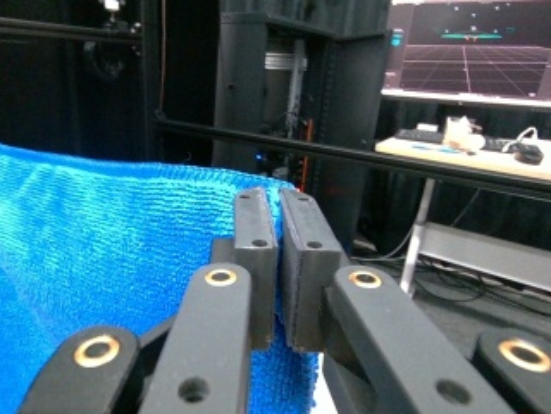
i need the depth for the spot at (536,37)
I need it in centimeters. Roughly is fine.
Roughly 130 cm
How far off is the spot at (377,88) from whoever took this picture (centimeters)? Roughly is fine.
Roughly 144 cm
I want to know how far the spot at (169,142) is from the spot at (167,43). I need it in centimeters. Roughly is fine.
Roughly 39 cm
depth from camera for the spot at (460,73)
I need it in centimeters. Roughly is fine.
Roughly 140 cm
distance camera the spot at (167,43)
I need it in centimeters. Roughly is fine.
Roughly 141 cm
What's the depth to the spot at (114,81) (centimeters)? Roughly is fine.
Roughly 140 cm
